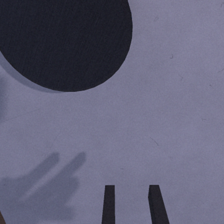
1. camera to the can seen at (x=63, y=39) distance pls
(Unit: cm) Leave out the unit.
13.7
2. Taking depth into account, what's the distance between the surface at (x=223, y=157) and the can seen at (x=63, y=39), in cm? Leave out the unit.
20.8
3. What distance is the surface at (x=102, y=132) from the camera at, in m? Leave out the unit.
0.226
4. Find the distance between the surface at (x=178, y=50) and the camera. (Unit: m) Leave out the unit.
0.176
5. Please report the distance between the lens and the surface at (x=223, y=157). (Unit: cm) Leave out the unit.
24.6
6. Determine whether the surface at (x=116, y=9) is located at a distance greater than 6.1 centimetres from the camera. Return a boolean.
true
